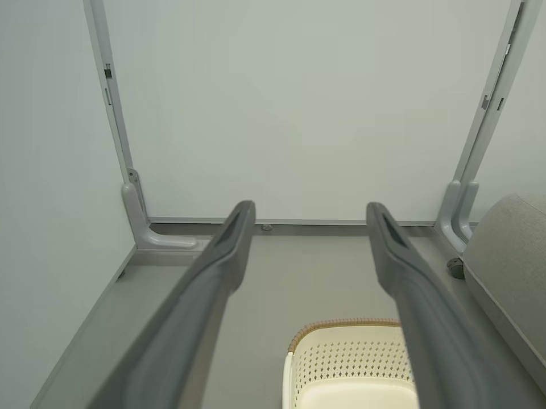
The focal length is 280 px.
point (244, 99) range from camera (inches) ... 28
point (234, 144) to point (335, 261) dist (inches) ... 18
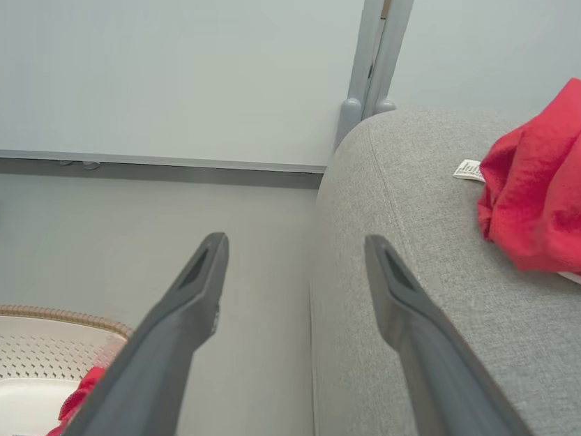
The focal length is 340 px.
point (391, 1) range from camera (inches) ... 22
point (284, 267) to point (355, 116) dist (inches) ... 13
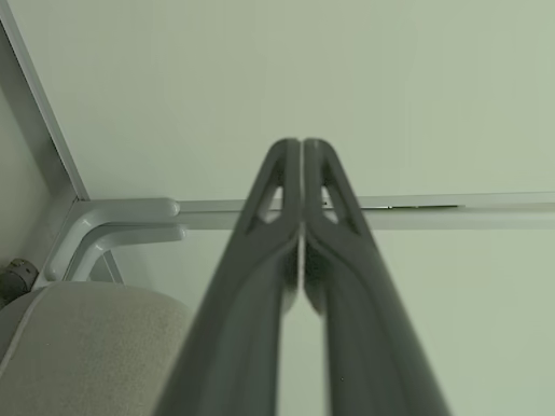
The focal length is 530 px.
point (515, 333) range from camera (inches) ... 44
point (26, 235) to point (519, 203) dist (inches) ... 32
